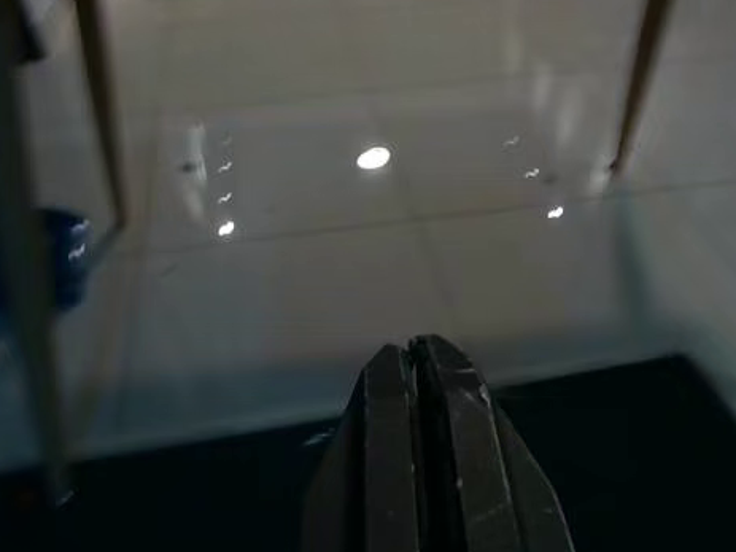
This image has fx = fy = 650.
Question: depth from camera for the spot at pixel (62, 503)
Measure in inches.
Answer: 35.7 in

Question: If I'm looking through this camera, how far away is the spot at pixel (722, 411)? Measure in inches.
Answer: 39.4 in

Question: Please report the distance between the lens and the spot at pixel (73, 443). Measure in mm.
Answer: 979 mm

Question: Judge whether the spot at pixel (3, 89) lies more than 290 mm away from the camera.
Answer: yes

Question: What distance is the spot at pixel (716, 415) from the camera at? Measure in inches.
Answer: 39.1 in

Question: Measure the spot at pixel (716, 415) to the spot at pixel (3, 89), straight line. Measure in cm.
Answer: 102.6 cm

